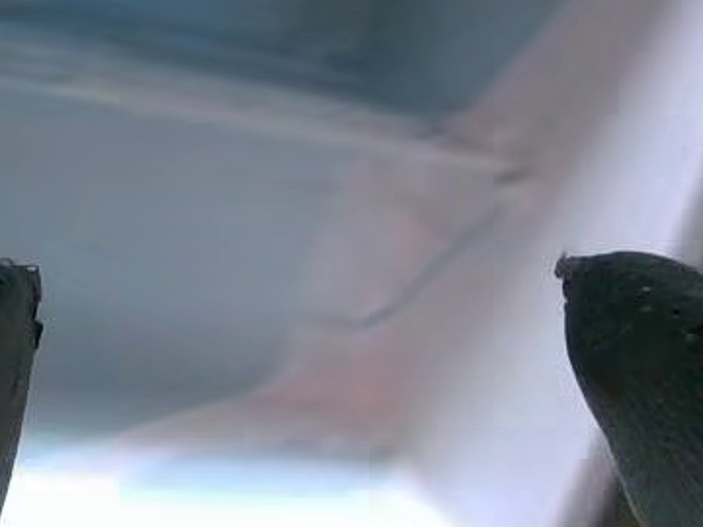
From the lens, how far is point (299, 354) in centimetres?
50.7

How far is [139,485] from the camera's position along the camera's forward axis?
15.93 inches

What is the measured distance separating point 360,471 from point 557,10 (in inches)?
10.67

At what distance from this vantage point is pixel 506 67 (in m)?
0.412

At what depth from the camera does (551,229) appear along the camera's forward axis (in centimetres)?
36.4

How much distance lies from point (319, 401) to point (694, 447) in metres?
0.436

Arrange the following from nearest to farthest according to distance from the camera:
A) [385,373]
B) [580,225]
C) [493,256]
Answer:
[580,225], [493,256], [385,373]

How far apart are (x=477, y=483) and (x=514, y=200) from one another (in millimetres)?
135

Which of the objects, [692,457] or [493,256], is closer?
[692,457]

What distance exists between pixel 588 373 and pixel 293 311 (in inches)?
15.76

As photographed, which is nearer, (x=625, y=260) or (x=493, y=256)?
(x=625, y=260)

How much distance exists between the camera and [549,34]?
38.4cm

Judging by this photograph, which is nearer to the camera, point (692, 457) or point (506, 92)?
point (692, 457)

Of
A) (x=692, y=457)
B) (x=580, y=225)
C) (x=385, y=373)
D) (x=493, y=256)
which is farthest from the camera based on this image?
(x=385, y=373)

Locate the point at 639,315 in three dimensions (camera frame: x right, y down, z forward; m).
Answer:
(0.030, 0.005, 0.089)

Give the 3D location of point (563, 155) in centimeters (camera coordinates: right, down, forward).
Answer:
(9.3, -4.9, 36.4)

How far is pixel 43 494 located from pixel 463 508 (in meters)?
0.204

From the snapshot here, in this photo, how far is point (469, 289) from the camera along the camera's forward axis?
41.9 centimetres

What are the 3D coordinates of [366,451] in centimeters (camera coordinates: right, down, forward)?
(0.7, 11.1, 47.8)

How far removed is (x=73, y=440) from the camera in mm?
419

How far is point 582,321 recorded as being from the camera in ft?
0.335

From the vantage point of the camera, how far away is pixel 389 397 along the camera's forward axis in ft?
1.583

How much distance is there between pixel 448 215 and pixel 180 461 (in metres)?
0.200
